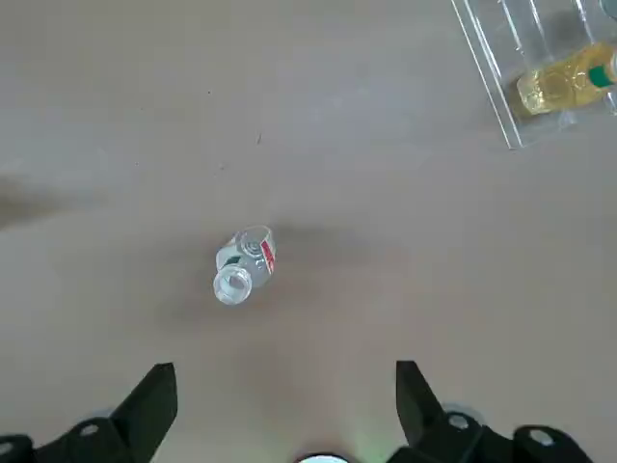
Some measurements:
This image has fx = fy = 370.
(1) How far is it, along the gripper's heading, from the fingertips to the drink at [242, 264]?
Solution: 27.4 cm.
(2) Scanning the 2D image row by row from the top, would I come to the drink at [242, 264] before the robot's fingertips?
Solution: Yes.
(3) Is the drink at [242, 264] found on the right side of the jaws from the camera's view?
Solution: No.
